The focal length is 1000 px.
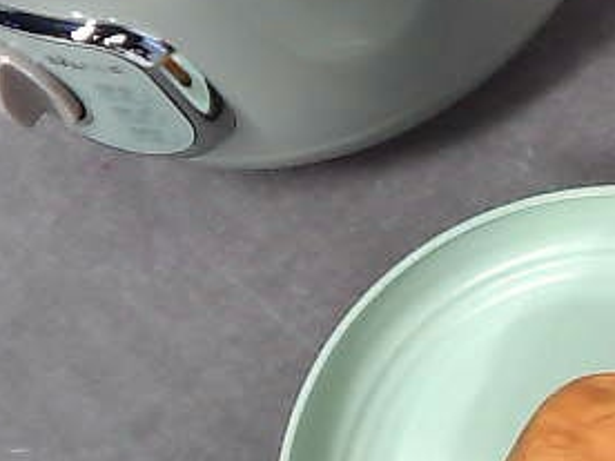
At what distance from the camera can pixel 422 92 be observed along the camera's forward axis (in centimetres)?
33.0

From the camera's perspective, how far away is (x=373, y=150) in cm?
37.8

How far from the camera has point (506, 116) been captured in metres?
0.365

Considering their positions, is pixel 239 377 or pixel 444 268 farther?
pixel 239 377

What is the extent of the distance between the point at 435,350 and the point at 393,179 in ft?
0.234

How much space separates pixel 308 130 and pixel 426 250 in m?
0.055

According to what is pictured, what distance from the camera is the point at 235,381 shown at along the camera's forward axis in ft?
1.188

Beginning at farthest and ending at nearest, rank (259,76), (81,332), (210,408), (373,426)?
(81,332) > (210,408) > (373,426) > (259,76)

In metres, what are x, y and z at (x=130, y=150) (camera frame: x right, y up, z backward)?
(-0.060, 0.027, -0.345)

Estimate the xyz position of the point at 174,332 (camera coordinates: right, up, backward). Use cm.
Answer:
(-5.0, -3.9, -37.8)

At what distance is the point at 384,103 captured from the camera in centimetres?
32.7

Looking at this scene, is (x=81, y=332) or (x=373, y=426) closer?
(x=373, y=426)

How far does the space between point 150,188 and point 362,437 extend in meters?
0.140

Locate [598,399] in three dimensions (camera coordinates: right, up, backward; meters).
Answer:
(0.077, -0.045, -0.263)

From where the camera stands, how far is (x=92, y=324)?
39.1cm

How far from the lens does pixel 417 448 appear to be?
325mm

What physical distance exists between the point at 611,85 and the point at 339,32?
0.375ft

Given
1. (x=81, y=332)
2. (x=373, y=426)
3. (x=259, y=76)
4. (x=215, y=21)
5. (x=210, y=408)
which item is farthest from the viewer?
(x=81, y=332)

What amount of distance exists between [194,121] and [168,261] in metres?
0.088

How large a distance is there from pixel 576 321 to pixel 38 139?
0.239 m

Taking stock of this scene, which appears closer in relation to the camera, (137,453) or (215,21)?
(215,21)

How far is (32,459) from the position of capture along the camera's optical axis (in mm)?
377

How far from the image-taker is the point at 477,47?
325 millimetres
